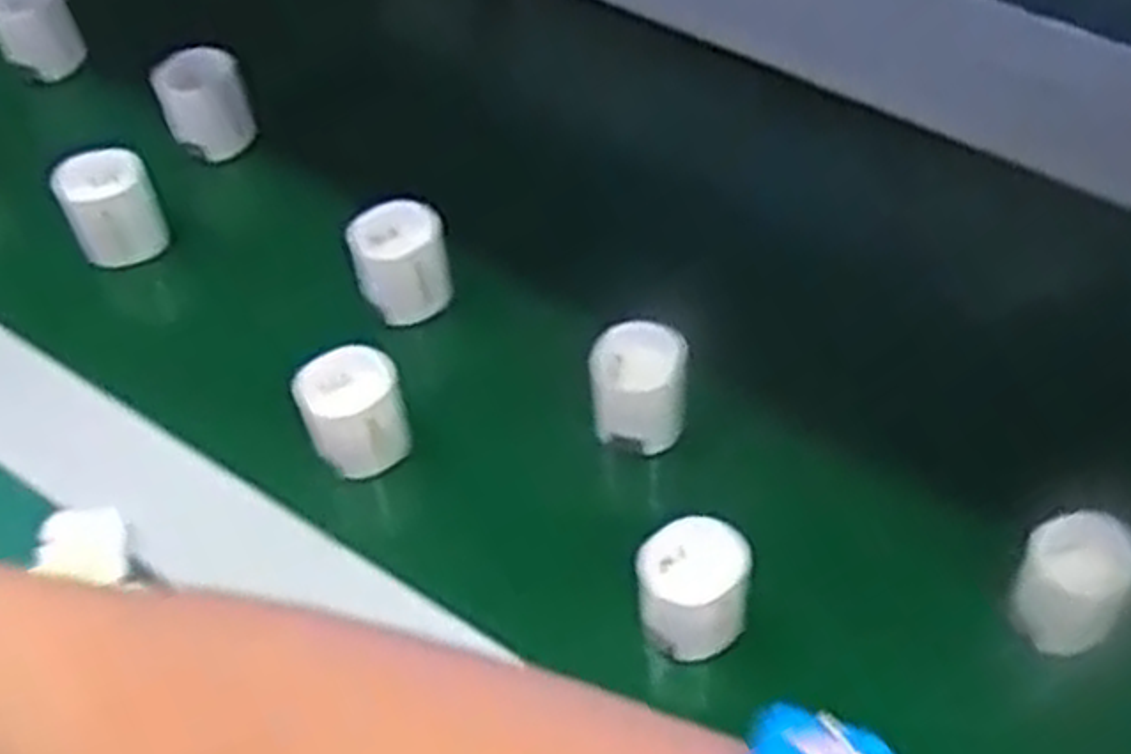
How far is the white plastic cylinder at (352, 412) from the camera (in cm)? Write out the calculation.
Opposite edges: (330, 349), (382, 475)
Actual size ≈ 4.6 cm
Size in the image = √((382 - 330)² + (475 - 349)²) = 136 px
Focal length ≈ 1310 px
Depth = focal length × actual size / size in the image = 1310 × 4.6 / 136 = 44.3 cm
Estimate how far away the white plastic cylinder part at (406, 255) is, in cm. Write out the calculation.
Opposite edges: (399, 199), (399, 327)
Actual size ≈ 4.8 cm
Size in the image = 327 - 199 = 128 px
Depth = focal length × actual size / size in the image = 1310 × 4.8 / 128 = 49.1 cm
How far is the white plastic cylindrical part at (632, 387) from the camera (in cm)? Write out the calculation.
Opposite edges: (643, 319), (643, 455)
Actual size ≈ 4.6 cm
Size in the image = 455 - 319 = 136 px
Depth = focal length × actual size / size in the image = 1310 × 4.6 / 136 = 44.3 cm
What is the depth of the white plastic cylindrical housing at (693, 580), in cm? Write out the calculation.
Opposite edges: (693, 515), (693, 662)
Actual size ≈ 4.5 cm
Size in the image = 662 - 515 = 147 px
Depth = focal length × actual size / size in the image = 1310 × 4.5 / 147 = 40.1 cm
